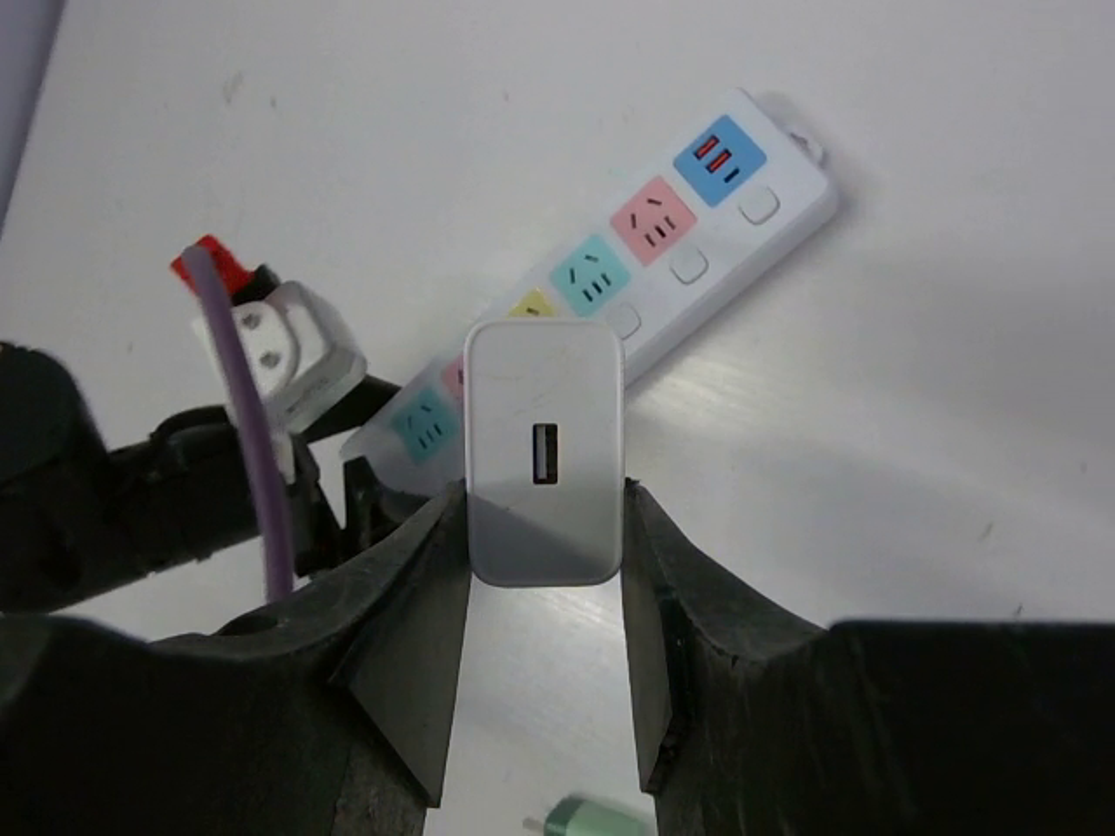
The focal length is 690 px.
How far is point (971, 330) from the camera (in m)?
0.310
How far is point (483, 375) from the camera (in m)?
0.133
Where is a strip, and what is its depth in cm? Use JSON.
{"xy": [680, 227], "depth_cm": 33.9}
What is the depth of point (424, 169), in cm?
44.0
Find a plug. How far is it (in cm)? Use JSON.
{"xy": [544, 436], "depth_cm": 13.6}
